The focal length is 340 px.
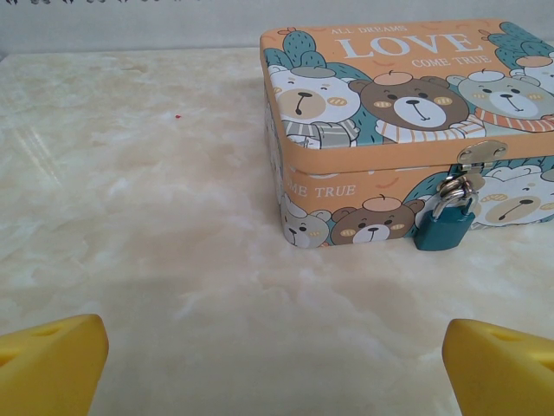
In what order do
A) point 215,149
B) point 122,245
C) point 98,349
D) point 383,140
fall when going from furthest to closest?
point 215,149, point 122,245, point 383,140, point 98,349

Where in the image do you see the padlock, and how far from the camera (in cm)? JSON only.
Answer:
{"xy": [444, 232], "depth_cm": 18.1}

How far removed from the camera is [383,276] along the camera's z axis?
181mm

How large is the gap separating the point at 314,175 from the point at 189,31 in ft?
1.123

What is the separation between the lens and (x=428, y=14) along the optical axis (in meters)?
0.400

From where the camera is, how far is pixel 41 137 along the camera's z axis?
26.7cm

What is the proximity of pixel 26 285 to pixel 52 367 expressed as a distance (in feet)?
0.439

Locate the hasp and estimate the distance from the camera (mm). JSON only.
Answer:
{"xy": [481, 154], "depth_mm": 149}

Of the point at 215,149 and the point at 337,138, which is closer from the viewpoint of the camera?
the point at 337,138

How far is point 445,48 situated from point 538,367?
0.193m

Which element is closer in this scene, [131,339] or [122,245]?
[131,339]

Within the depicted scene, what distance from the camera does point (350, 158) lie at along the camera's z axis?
5.58 inches

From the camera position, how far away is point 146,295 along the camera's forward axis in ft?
0.573

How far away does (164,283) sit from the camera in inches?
7.05

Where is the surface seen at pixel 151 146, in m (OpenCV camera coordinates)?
(-0.090, -0.048, 0.257)

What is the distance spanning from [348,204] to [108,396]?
13.6cm

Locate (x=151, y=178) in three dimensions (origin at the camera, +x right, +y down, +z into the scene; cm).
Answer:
(-8.3, -2.2, 23.4)

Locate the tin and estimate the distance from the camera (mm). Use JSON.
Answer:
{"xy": [389, 95], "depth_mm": 165}

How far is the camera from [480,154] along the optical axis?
0.489 ft

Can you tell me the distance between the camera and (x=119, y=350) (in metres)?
0.156
